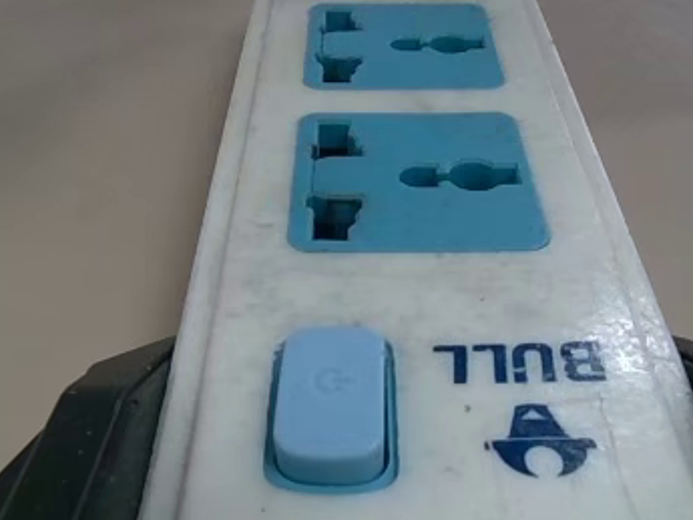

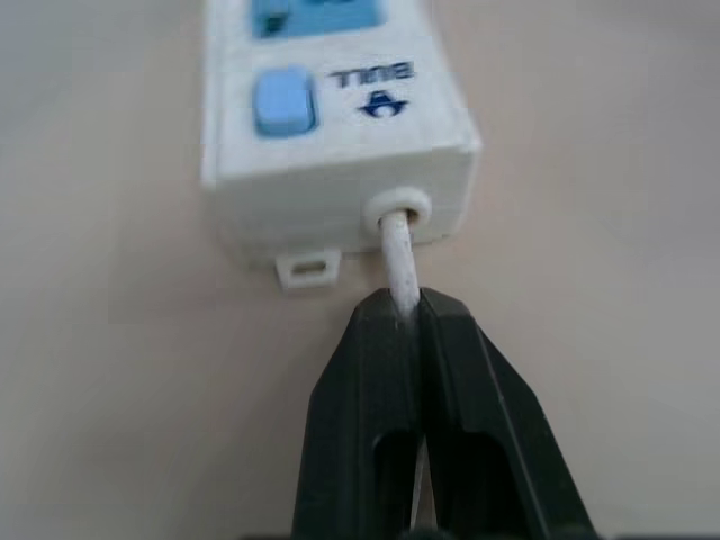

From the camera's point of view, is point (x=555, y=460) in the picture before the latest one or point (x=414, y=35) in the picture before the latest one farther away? point (x=414, y=35) in the picture before the latest one
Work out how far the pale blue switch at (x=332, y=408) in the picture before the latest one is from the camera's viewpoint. 7.5 centimetres
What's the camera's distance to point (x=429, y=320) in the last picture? 7.9 centimetres
